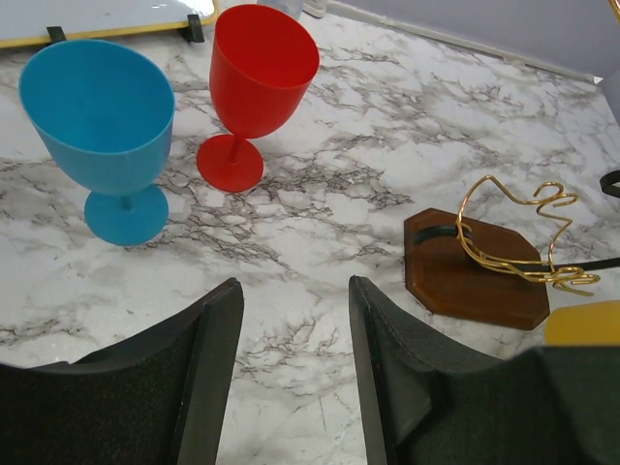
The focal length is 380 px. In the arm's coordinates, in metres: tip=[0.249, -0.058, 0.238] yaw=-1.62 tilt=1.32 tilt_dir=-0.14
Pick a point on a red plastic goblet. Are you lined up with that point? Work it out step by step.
Red plastic goblet: pixel (265, 55)
Where the gripper would land if lowered straight down: (221, 357)
Offset right in the image: about -0.001 m
Offset up in the image: about 0.234 m
Image right, in the arm's axes = (cos(yaw), sin(yaw)) = (cos(-1.62), sin(-1.62)) = (-0.049, -0.999)
Image up, in the arm's axes = (-sin(yaw), cos(yaw)) = (0.999, -0.049)
Move = offset right * image right + offset up * image up = -0.001 * (-0.049, -0.999) + 0.234 * (0.999, -0.049) = (0.234, -0.010) m
Goal = tip + move = (0.249, -0.058) + (0.234, -0.010) = (0.483, -0.068) m
Length of the move = sqrt(0.234^2 + (-0.010)^2) = 0.234 m
Lined up (within 0.02 m)? 0.234 >= 0.02, so no
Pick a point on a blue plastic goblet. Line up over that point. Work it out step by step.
Blue plastic goblet: pixel (98, 101)
Where the gripper would land if lowered straight down: (221, 357)
Offset right in the image: about -0.116 m
Offset up in the image: about 0.154 m
Image right, in the arm's axes = (cos(yaw), sin(yaw)) = (cos(-1.62), sin(-1.62)) = (-0.049, -0.999)
Image up, in the arm's axes = (-sin(yaw), cos(yaw)) = (0.999, -0.049)
Move = offset right * image right + offset up * image up = -0.116 * (-0.049, -0.999) + 0.154 * (0.999, -0.049) = (0.160, 0.108) m
Goal = tip + move = (0.249, -0.058) + (0.160, 0.108) = (0.409, 0.050) m
Length of the move = sqrt(0.160^2 + 0.108^2) = 0.193 m
Lined up before moving (within 0.02 m)? 0.193 >= 0.02, so no
